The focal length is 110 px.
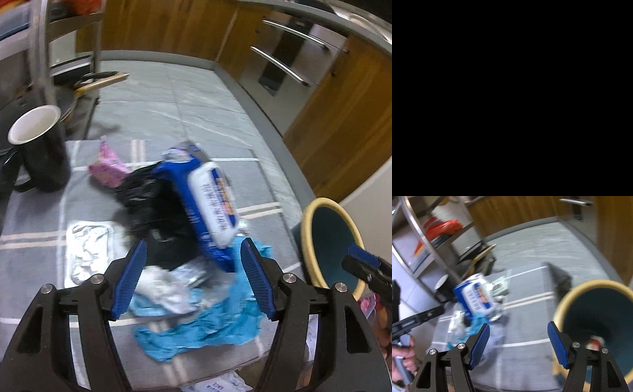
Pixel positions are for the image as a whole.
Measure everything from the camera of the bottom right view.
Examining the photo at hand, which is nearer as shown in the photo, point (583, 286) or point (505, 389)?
point (505, 389)

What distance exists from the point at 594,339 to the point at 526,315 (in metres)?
0.295

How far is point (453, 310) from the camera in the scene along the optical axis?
1.360ft

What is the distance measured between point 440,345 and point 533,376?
1.213 feet

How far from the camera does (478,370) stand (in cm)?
21.4

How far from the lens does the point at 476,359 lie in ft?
0.230

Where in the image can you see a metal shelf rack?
(432,240)

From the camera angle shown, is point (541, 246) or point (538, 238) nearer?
point (541, 246)

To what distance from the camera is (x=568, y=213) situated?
0.719 metres

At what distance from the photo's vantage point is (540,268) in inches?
14.07

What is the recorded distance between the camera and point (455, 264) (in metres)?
0.973

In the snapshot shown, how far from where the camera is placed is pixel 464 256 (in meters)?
0.886

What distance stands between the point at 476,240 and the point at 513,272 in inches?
48.38

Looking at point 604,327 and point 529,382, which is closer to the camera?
point 529,382

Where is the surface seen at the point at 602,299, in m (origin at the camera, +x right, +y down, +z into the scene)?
(0.244, 0.013, 0.214)

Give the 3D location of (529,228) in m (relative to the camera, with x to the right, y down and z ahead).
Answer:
(0.238, -0.967, 1.350)

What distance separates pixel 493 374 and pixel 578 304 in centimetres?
27.2

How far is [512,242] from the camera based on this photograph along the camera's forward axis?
119.4 cm
